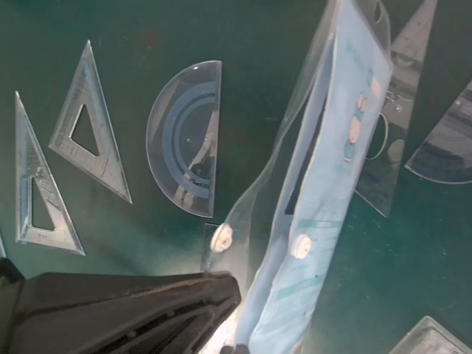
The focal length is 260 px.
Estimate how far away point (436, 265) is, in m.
0.174
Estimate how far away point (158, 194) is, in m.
0.210
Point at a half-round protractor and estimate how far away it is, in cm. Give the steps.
Location: (183, 118)
Endpoints: (146, 135), (217, 139)
Span in the image = sqrt((217 - 146)^2 + (139 - 135)^2) = 71 px
True span: about 5.7 cm
Distance = focal length * true span / span in the image = 260 * 5.7 / 71 = 20.9 cm
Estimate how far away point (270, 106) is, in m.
0.186
